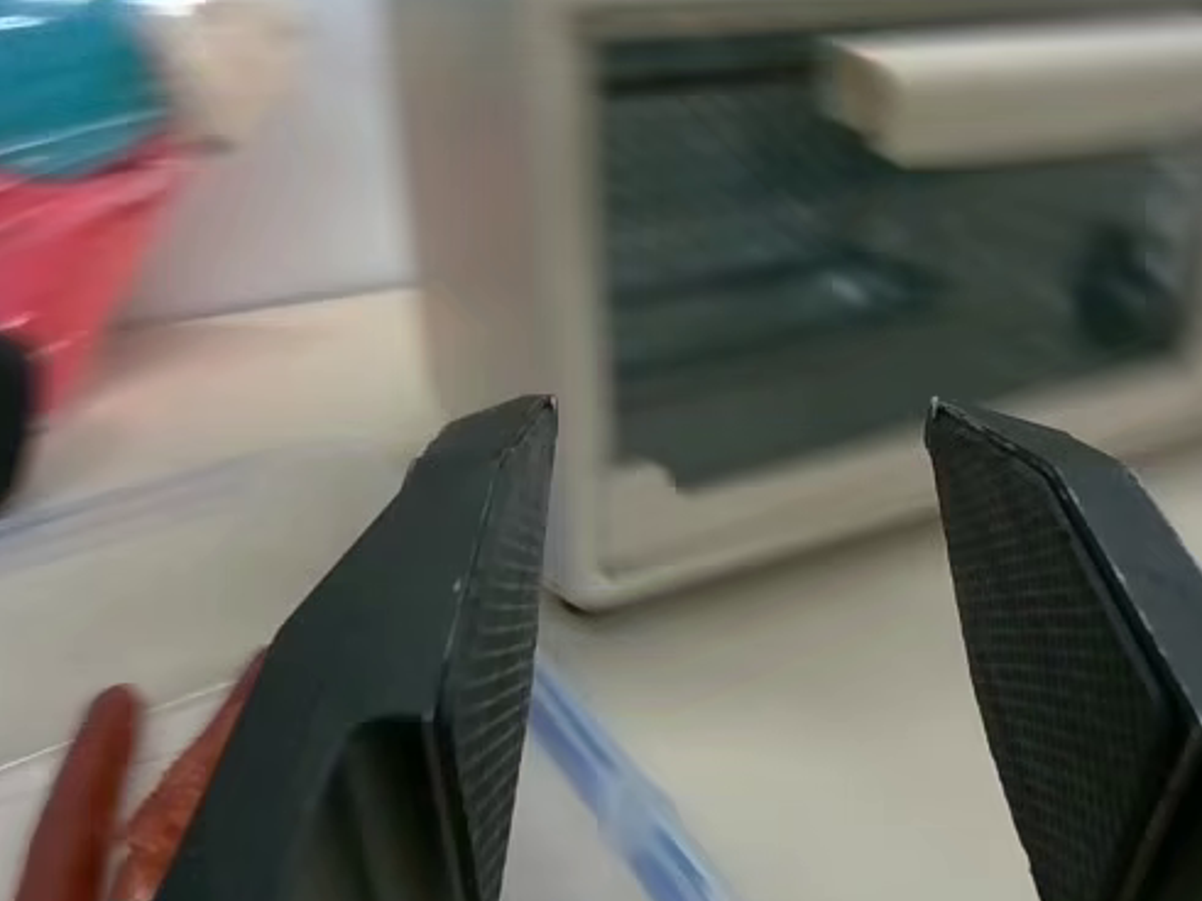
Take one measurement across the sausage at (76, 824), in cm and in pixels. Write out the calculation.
Real span ≈ 1.7 cm
Edges: (43, 815), (113, 836)
Span in the image = sqrt((113 - 43)^2 + (836 - 815)^2) = 73 px
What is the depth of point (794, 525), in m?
0.307
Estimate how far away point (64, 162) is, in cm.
46.3
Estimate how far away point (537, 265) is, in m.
0.261
